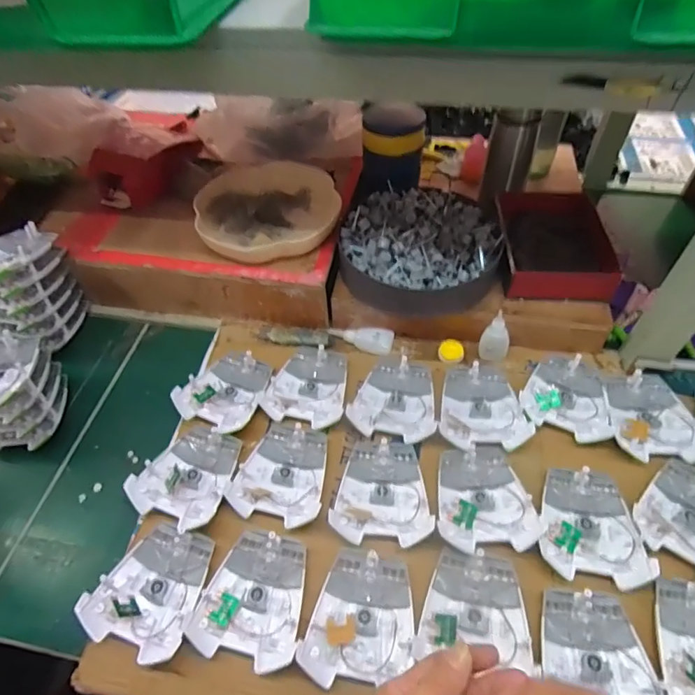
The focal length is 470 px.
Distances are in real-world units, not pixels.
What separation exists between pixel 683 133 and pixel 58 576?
1.256 m

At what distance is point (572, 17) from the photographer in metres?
0.335

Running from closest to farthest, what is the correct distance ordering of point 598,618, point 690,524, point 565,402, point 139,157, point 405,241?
point 598,618 → point 690,524 → point 565,402 → point 405,241 → point 139,157

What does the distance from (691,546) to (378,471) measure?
30.4 cm

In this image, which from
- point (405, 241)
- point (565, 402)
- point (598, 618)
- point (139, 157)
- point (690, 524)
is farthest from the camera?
point (139, 157)

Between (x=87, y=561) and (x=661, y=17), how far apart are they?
0.674 metres

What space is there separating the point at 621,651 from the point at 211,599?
1.192ft

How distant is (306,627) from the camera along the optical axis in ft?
1.378

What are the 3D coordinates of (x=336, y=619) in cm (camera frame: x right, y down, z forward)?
(-1.0, 24.6, 42.8)

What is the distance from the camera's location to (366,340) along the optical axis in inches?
24.80

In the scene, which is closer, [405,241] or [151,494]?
[151,494]

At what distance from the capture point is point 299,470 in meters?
0.521

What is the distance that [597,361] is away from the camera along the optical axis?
0.601 m

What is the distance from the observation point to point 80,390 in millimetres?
611

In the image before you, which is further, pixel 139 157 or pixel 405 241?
pixel 139 157

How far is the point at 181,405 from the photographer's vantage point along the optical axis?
22.16 inches

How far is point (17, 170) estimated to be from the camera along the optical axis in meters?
0.738

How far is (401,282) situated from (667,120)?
812 millimetres

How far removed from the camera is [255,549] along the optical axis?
0.467 m

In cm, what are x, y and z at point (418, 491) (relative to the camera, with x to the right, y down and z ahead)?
(7.4, 15.0, 49.5)

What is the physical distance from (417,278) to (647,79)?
11.16 inches

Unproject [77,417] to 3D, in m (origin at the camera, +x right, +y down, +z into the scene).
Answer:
(-0.335, 0.087, 0.587)

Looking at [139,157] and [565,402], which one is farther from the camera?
[139,157]
